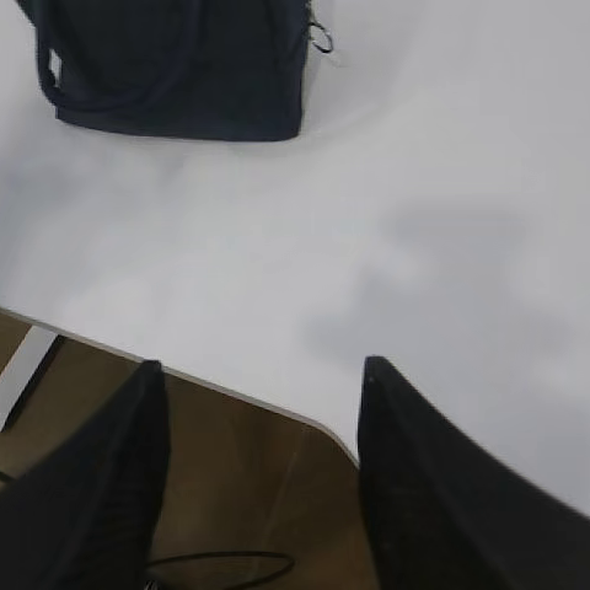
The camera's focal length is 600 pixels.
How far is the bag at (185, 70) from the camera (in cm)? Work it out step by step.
True size: about 20.8 cm
Edges: (38, 70), (302, 70)
Size in the image = 302 - 38 = 264 px
Distance from the camera = focal length * true size / size in the image = 600 * 20.8 / 264 = 47.3 cm
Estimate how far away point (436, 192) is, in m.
0.509
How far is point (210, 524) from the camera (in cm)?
113.6
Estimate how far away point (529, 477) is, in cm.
38.8
